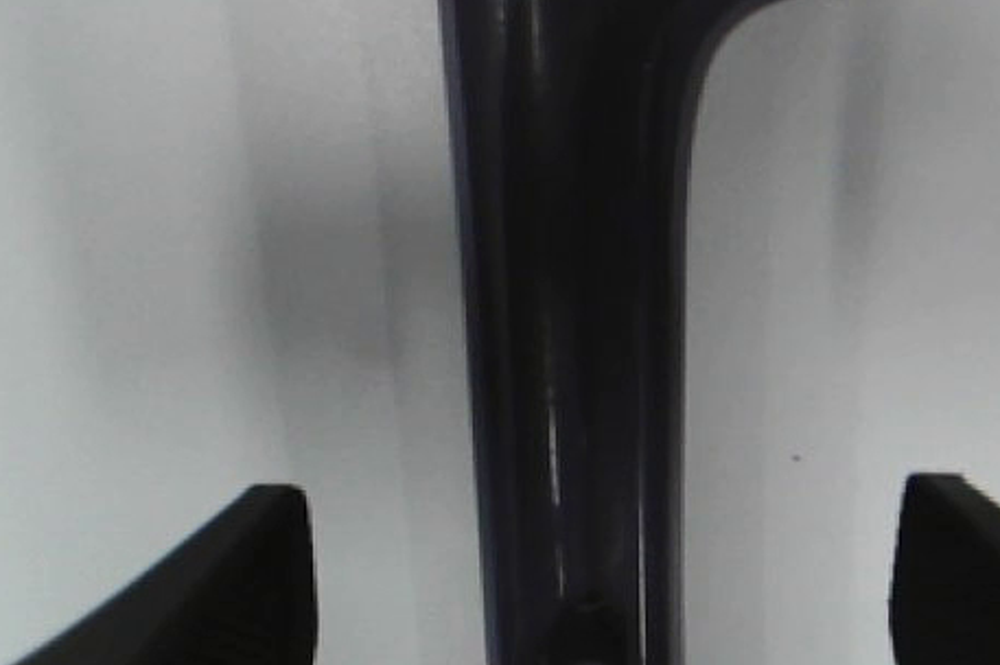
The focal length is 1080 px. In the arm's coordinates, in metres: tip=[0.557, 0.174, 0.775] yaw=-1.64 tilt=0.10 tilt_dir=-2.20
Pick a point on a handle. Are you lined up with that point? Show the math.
Handle: pixel (563, 235)
Spot straight below the gripper: (571, 374)
Gap right in the picture ≈ -0.001 m
Gap up in the picture ≈ 0.021 m
Picture right, in the arm's axes = (cos(yaw), sin(yaw)) = (cos(-1.64), sin(-1.64)) = (-0.069, -0.998)
Picture up, in the arm's axes = (-sin(yaw), cos(yaw)) = (0.998, -0.069)
Move = gap right × picture right + gap up × picture up = -0.001 × (-0.069, -0.998) + 0.021 × (0.998, -0.069) = (0.021, 0.000) m
Target = tip + move = (0.557, 0.174) + (0.021, 0.000) = (0.578, 0.174) m
Length of the move = √(0.021² + 0.000²) = 0.021 m
Lined up (within 0.02 m)? 0.021 ≥ 0.02, so no
